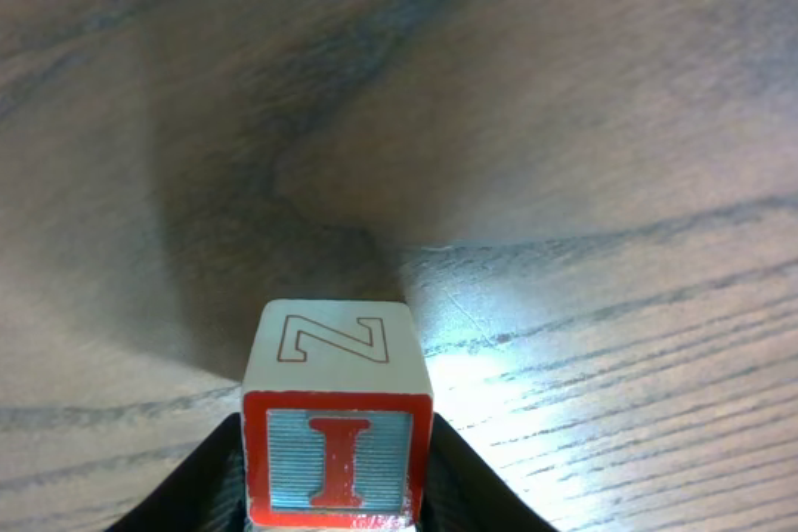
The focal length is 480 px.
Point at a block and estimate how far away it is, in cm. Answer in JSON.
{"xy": [337, 386], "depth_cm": 7.5}
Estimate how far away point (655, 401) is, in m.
0.109
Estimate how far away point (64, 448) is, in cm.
11.4
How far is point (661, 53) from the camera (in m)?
0.081
